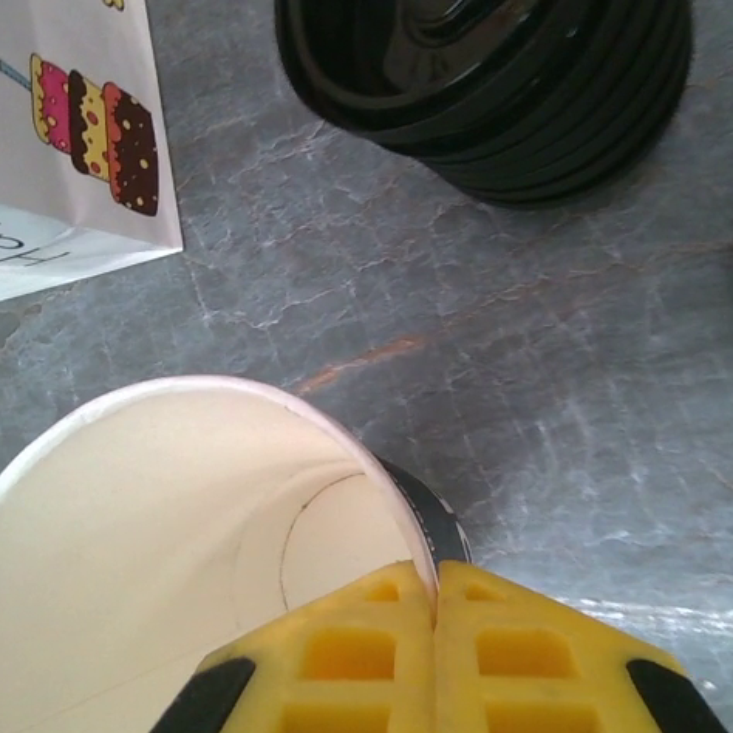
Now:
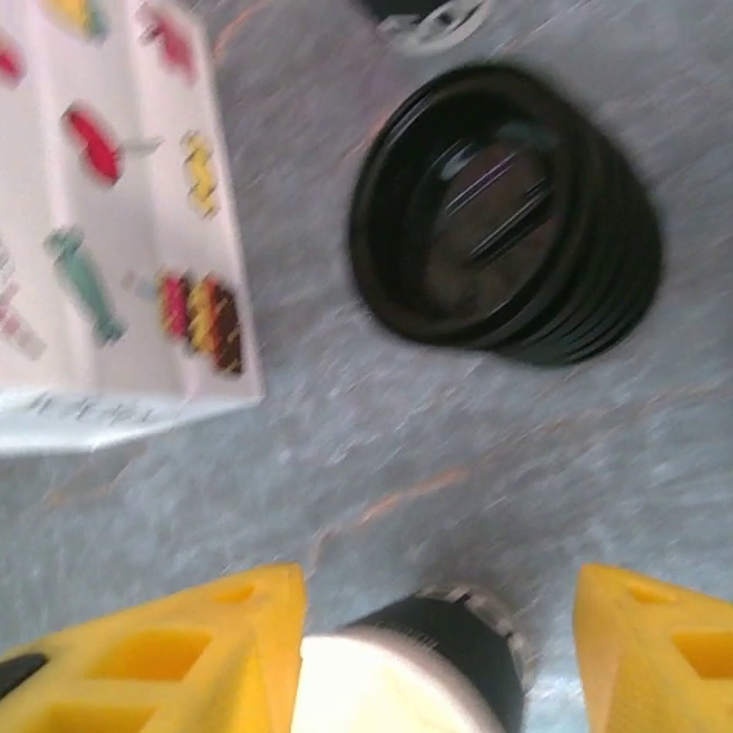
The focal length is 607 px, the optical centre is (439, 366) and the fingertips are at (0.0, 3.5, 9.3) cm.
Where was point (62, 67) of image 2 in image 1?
out of view
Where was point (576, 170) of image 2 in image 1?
out of view
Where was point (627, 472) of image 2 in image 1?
[616, 343]
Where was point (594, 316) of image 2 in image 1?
[593, 119]
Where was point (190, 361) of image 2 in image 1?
[80, 181]
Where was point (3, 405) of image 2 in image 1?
out of view
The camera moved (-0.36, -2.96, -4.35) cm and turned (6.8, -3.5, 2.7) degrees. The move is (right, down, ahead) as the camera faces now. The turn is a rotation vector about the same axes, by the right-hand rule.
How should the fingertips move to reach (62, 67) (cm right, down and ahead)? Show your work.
Same point in image 1: out of view, so can't triangulate
Depth by eye ≈ 22.3 cm
Right of the camera ≈ -14.0 cm
Down from the camera ≈ -11.1 cm
Offset = (right, down, depth) - fingertips = (-14.0, -11.1, 22.3) - (0.0, 3.5, 9.3) = (-14.0, -14.6, 13.0) cm
Between the fingers? no
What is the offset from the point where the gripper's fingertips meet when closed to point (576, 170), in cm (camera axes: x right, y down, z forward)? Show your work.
Same point in image 1: out of view, so can't triangulate
Depth by eye ≈ 17.8 cm
Right of the camera = (x - centre x) · depth / focal length = (576 - 439) · 17.8 / 607 = 4.0 cm
Down from the camera = (y - centre y) · depth / focal length = (170 - 366) · 17.8 / 607 = -5.7 cm
Offset = (right, down, depth) - fingertips = (4.0, -5.7, 17.8) - (0.0, 3.5, 9.3) = (4.0, -9.2, 8.5) cm
Between the fingers? no
